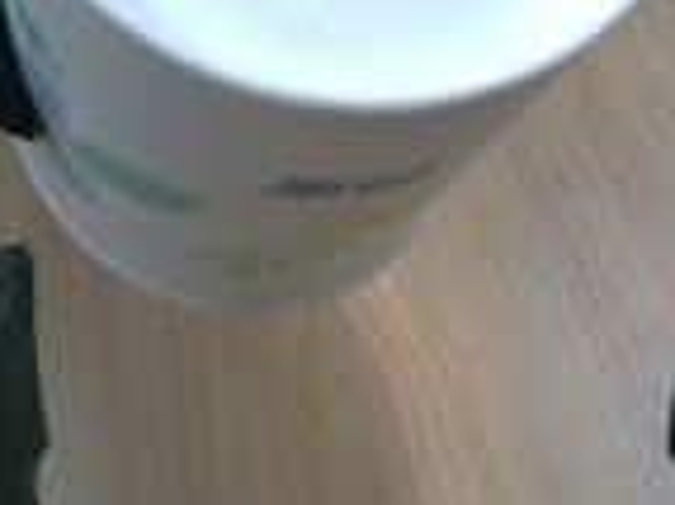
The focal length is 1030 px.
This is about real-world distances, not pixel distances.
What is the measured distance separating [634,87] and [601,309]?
65 mm

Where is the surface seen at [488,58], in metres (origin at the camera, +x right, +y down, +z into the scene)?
(0.013, -0.017, 0.091)

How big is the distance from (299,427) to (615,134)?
106 mm

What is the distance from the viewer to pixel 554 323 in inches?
9.01

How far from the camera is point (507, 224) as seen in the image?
0.802ft

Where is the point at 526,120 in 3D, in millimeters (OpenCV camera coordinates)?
(47, -33, 260)

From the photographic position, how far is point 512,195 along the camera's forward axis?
249mm

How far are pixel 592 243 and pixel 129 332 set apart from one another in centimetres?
10.9

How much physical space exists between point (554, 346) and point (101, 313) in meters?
0.105

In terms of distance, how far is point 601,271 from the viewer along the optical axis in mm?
235

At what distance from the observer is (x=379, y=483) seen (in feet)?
0.701

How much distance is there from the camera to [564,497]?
0.208m

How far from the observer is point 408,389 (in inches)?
8.83

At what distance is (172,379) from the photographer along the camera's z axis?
23.2 centimetres

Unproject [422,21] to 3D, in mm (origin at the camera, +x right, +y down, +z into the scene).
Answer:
(7, -20, 90)

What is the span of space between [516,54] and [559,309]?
14.7 centimetres

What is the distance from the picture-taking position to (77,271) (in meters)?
0.252
